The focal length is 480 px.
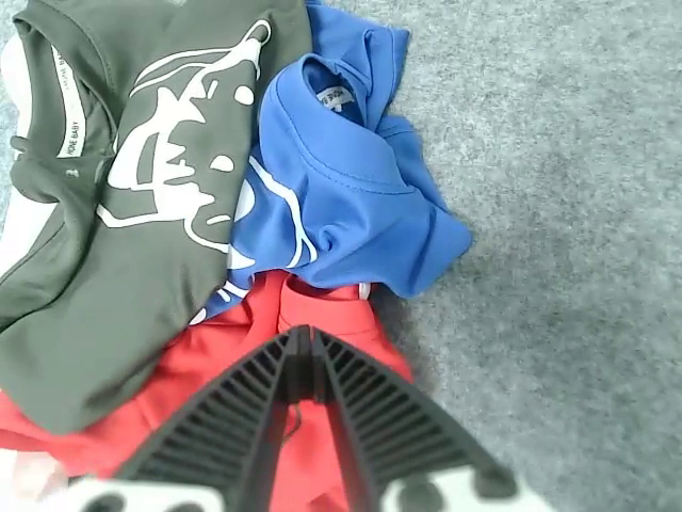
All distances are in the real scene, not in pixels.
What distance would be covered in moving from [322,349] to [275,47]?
202mm

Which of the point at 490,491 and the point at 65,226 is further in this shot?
the point at 65,226

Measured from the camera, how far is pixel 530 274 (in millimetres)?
236

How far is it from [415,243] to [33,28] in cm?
23.9

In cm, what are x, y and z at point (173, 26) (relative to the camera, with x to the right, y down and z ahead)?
(-9.2, -12.8, 26.9)

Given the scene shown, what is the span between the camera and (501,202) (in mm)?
248

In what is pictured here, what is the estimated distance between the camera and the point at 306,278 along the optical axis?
0.696 ft

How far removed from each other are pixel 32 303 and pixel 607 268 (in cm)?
26.3

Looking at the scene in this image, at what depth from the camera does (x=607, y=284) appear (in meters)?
0.229

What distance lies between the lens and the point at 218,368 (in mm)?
218

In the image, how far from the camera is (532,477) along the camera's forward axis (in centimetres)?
21.4

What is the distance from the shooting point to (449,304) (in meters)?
0.240

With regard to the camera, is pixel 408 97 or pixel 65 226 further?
pixel 408 97

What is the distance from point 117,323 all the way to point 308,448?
0.316ft

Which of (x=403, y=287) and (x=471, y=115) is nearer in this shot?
(x=403, y=287)

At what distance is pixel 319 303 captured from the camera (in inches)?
8.20

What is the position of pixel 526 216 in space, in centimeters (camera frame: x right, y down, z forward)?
(9.5, -2.1, 24.3)

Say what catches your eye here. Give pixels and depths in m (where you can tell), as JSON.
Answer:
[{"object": "red shirt", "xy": [229, 357]}, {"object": "olive shirt", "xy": [129, 213], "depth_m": 0.216}]
